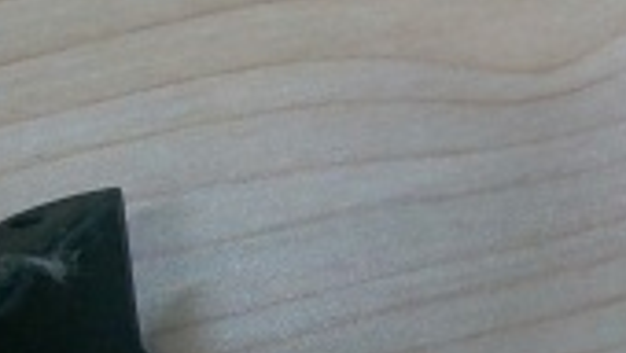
### Report the depth value at point x=568, y=148.
10.9 cm

### How far from the camera would you say point x=178, y=53 is?
12.5 cm

### What is the distance between the camera and point x=373, y=182?
11.1 cm

### Point x=381, y=211 and point x=510, y=174: distance?
1.9 cm

### Point x=510, y=174 — depth?
10.8 cm

### Please tell me the depth of point x=226, y=270 as seen from the camera.
10.8 cm

### What's the 3D distance point x=340, y=82 to point x=226, y=270?
3.2 cm

